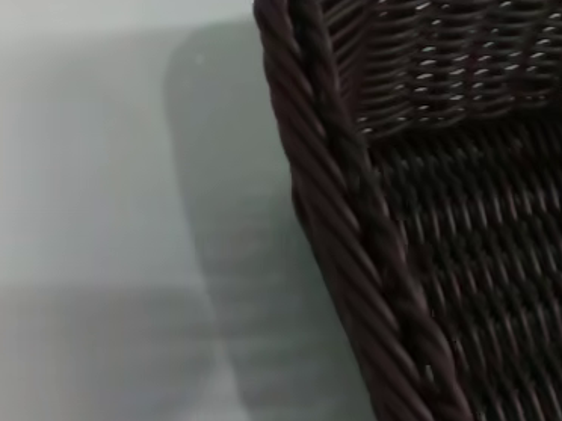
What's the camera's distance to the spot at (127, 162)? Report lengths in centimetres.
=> approximately 35.2cm
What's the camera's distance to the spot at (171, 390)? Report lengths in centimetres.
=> approximately 31.6cm
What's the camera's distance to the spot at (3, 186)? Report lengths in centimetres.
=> approximately 33.5cm
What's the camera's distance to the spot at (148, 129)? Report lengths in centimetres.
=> approximately 36.1cm
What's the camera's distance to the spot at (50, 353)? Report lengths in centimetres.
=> approximately 31.2cm
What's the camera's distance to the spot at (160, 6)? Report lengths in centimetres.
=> approximately 39.1cm
